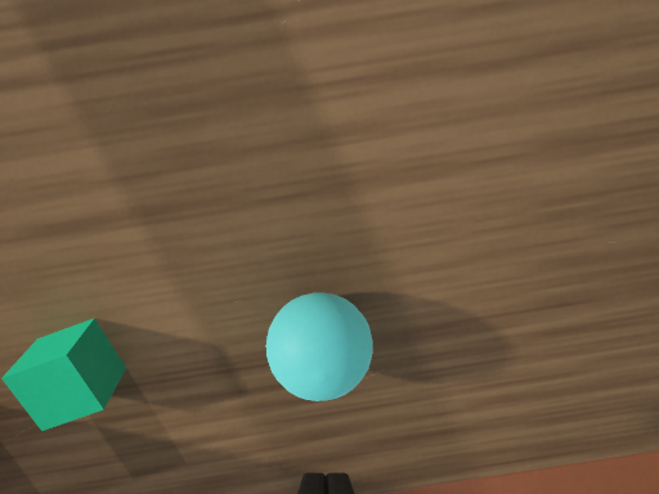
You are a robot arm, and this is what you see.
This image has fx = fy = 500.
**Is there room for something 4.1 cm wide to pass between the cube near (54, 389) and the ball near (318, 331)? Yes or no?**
yes

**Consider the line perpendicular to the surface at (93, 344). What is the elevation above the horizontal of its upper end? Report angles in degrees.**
0

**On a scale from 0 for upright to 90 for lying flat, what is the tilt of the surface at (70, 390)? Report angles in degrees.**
90

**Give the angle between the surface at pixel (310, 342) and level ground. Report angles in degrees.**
37

